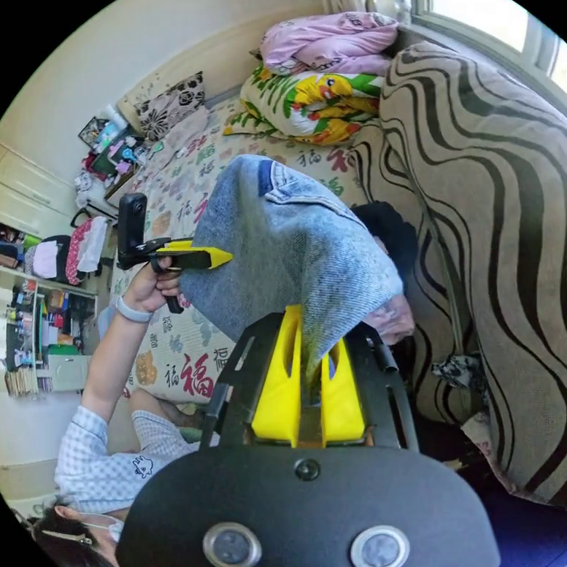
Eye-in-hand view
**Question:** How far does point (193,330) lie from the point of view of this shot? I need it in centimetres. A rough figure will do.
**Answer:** About 90 centimetres

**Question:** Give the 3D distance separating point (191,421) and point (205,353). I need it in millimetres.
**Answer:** About 723 millimetres

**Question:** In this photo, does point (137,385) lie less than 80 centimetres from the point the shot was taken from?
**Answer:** No

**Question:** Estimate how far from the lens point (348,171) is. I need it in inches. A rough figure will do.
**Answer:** About 34 inches

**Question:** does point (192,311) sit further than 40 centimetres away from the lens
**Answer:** Yes

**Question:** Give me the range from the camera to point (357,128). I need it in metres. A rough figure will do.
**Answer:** About 0.80 metres

